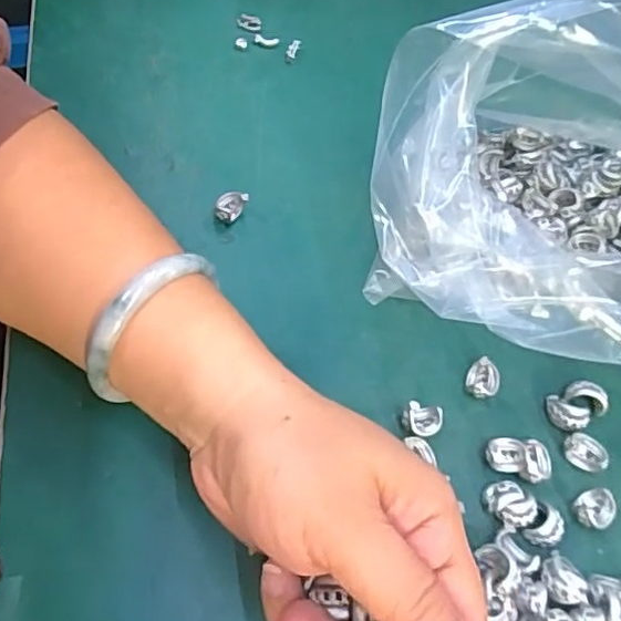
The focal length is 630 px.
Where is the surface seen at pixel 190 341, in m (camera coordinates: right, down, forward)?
(-0.044, 0.010, 0.224)

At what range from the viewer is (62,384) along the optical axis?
28.0 centimetres

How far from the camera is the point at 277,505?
20.0 centimetres

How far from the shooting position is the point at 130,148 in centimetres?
33.7

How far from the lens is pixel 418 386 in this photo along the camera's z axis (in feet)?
1.046

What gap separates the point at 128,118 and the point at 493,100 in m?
0.204

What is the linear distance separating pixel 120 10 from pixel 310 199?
0.190 metres

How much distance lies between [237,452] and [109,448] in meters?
0.092

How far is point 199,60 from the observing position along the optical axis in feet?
1.246

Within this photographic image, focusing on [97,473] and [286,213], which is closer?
[97,473]

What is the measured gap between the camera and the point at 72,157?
25.4 centimetres

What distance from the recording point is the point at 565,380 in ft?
1.095

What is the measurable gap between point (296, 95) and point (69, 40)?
0.152 m

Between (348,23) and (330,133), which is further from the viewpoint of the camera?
(348,23)

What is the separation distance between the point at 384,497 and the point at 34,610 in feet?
0.475

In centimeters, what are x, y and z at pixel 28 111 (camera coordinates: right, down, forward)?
(-12.7, -8.9, 25.7)

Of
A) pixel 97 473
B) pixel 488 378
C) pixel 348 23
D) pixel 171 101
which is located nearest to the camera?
pixel 97 473

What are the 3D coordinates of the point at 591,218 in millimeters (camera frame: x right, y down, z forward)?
(145, -51, 345)

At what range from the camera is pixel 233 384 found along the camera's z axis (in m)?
0.218

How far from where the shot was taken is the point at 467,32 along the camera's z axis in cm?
23.3

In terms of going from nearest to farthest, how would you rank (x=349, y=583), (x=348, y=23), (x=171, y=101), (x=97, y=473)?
(x=349, y=583) < (x=97, y=473) < (x=171, y=101) < (x=348, y=23)

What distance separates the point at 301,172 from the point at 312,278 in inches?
2.75

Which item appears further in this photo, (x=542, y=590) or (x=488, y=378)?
(x=488, y=378)
